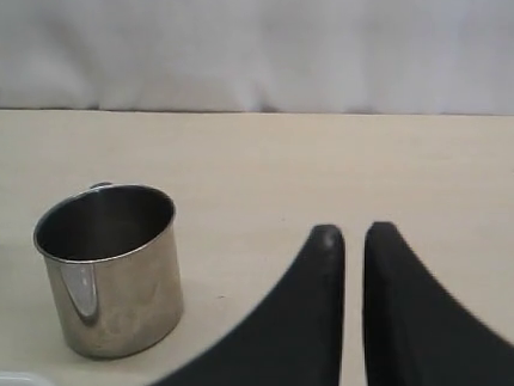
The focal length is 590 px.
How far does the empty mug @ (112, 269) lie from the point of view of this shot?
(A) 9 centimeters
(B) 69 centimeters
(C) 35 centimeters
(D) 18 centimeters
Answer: C
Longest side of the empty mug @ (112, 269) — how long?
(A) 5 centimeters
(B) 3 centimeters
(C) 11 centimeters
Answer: C
